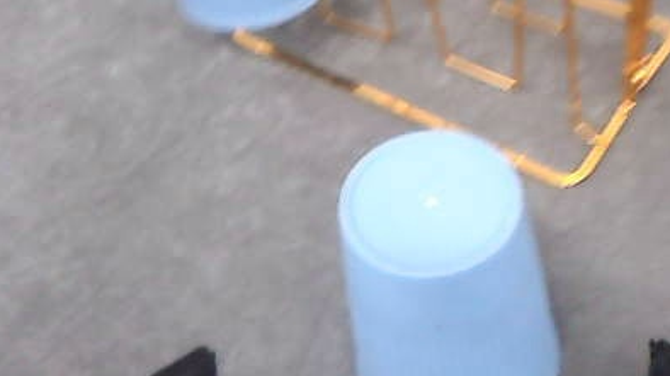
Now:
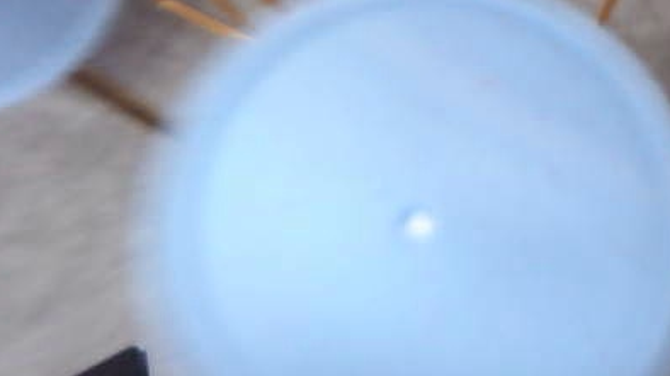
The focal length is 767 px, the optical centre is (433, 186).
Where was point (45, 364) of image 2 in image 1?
[239, 181]
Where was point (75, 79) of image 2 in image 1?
[271, 52]
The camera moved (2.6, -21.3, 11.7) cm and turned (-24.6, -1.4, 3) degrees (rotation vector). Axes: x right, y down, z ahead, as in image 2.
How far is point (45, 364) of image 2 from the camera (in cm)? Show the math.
In image 1: (239, 181)
Lens distortion: small
Corrected for the turn = (239, 181) rotated by (24.6, 1.4, -3) degrees = (232, -159)
Disparity in y = -159 - 364 = -523 px
Pixels from centre = -159 - 186 = -345 px
Depth = (focal length * move down - pixels from centre * move ahead) / disparity = (767 * (-21.3) - (-345) * 11.7) / (-523) = (-16337.1 - (-4036.5)) / (-523) = -12300.6 / (-523) = 23.5 cm
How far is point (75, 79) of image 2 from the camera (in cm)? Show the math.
In image 1: (271, 52)
Lens distortion: small
Corrected for the turn = (271, 52) rotated by (24.6, 1.4, -3) degrees = (244, -328)
Disparity in y = -328 - 79 = -407 px
Pixels from centre = -328 - 186 = -514 px
Depth = (focal length * move down - pixels from centre * move ahead) / disparity = (767 * (-21.3) - (-514) * 11.7) / (-407) = (-16337.1 - (-6013.8)) / (-407) = -10323.3 / (-407) = 25.4 cm
